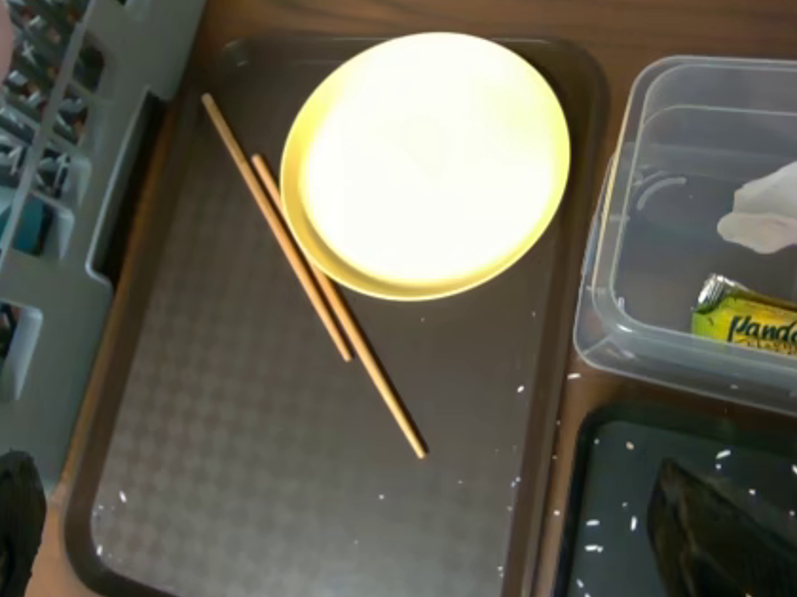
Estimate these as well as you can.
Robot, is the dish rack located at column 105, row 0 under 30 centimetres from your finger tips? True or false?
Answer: false
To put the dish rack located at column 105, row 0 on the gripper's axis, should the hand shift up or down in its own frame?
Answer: up
